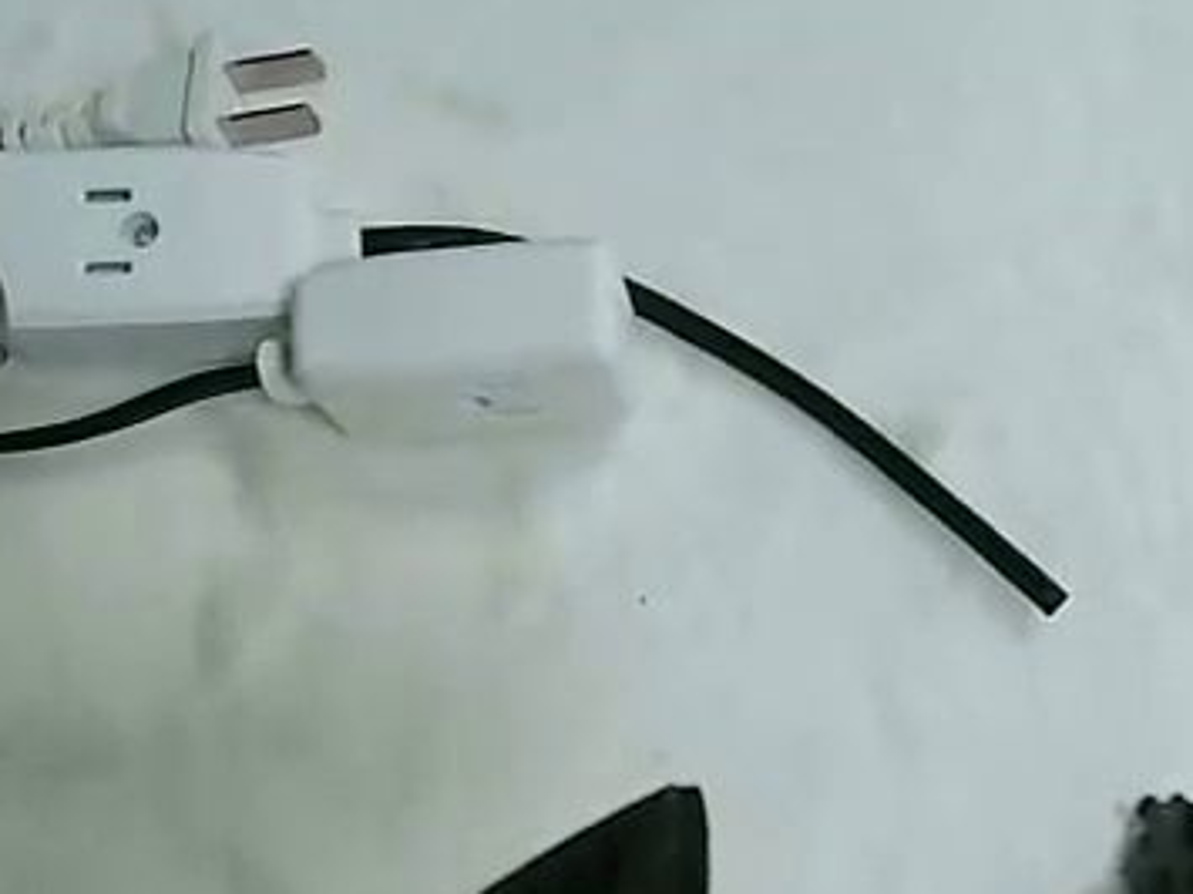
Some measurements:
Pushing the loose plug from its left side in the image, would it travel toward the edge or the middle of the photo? the middle
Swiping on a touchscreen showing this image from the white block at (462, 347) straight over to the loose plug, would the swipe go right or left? left
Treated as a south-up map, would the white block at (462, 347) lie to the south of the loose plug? no
